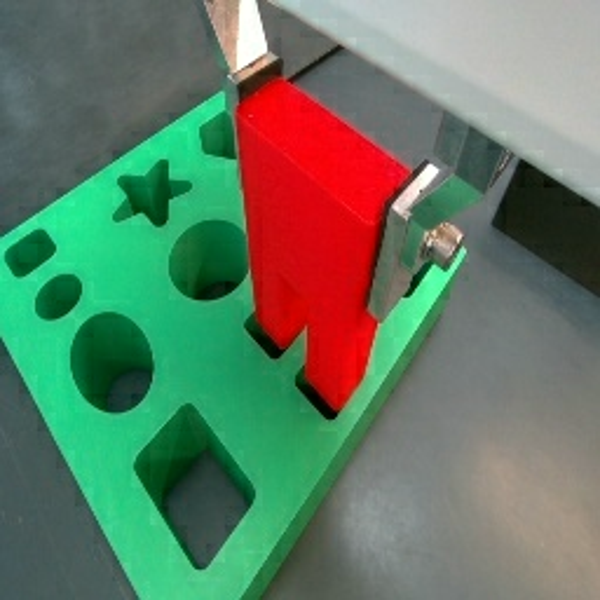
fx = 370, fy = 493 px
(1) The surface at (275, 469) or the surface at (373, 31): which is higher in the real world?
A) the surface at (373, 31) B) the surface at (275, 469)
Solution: A
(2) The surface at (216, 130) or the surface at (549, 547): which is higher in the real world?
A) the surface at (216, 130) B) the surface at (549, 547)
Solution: A
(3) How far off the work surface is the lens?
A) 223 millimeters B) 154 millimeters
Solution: A
